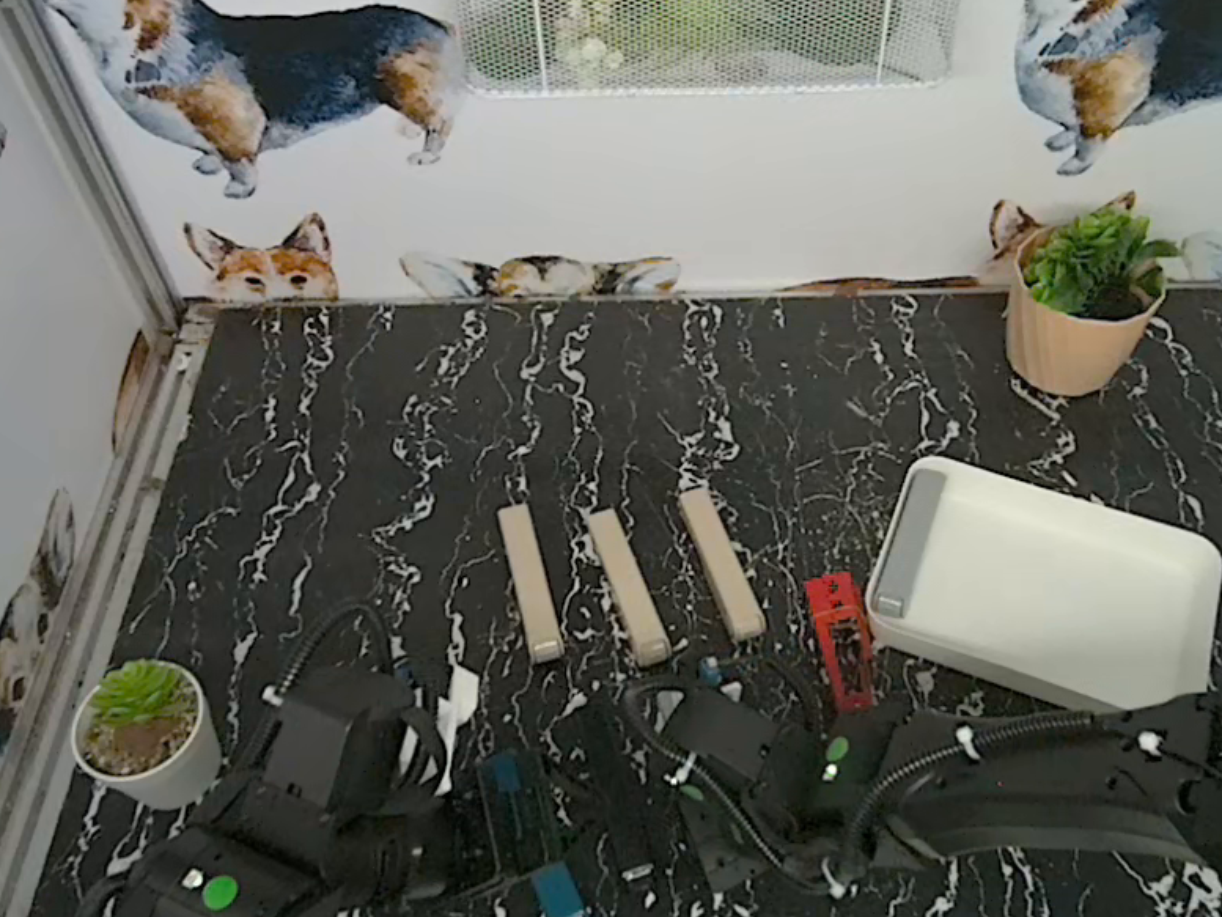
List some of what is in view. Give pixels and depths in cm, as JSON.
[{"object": "black plier", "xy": [634, 837], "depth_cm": 88.0}, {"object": "small white potted succulent", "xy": [147, 732], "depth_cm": 84.8}, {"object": "beige plier", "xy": [538, 596], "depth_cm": 98.3}, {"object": "teal plier", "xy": [565, 913], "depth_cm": 82.4}]
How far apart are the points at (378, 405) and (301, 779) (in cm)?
61.2
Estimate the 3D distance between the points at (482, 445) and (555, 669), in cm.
25.1
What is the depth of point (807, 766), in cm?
68.8
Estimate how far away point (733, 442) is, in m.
1.125
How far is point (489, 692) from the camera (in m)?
0.957
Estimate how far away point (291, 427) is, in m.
1.142
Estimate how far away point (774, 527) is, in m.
1.059
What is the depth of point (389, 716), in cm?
60.7
